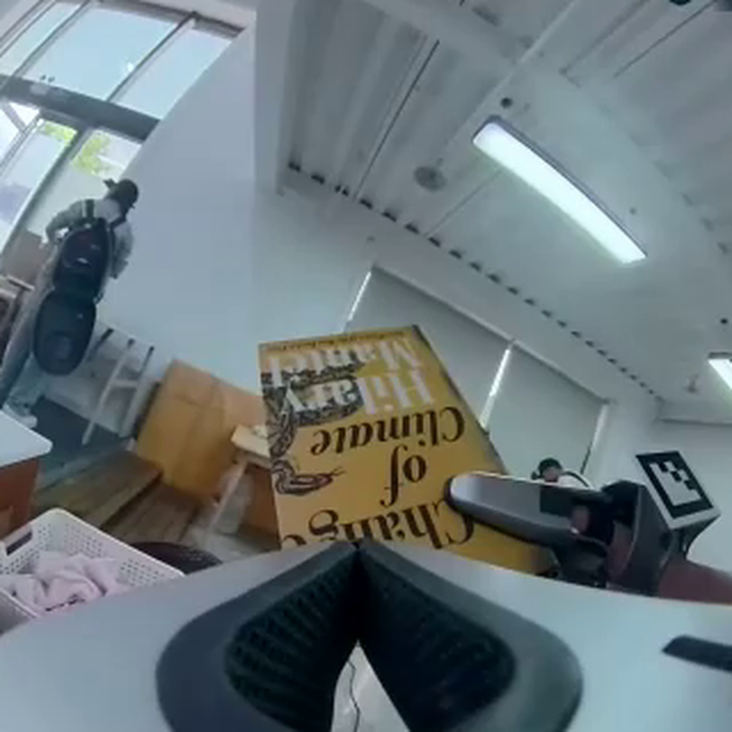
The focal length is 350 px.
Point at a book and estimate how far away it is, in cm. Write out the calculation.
Location: (364, 463)
Opposite edges: (265, 460), (493, 446)
Apparent size = sqrt((493 - 265)^2 + (460 - 446)^2) = 228 px
True size: about 17.1 cm
Distance from the camera = focal length * true size / apparent size = 350 * 17.1 / 228 = 26.3 cm
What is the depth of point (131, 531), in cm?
160.5
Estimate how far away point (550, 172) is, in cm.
151.0
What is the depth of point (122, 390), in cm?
235.9
